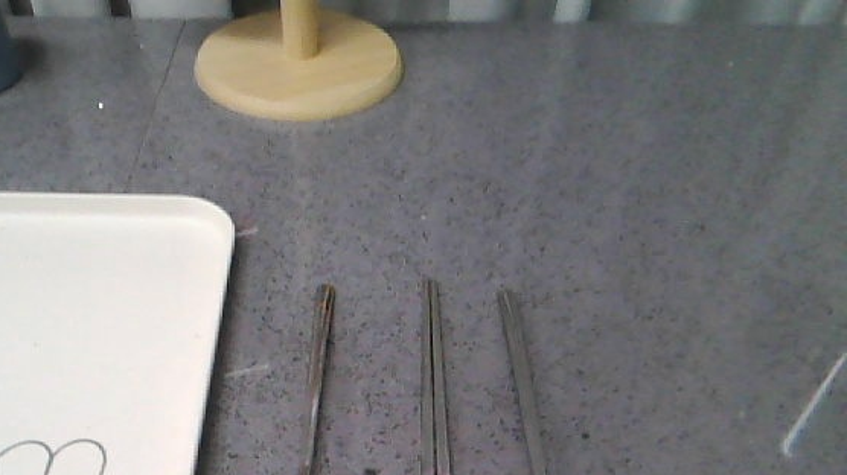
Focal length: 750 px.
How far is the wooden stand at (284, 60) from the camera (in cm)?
54.2
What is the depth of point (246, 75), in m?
0.528
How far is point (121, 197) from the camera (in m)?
0.422
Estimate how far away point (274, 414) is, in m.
0.334
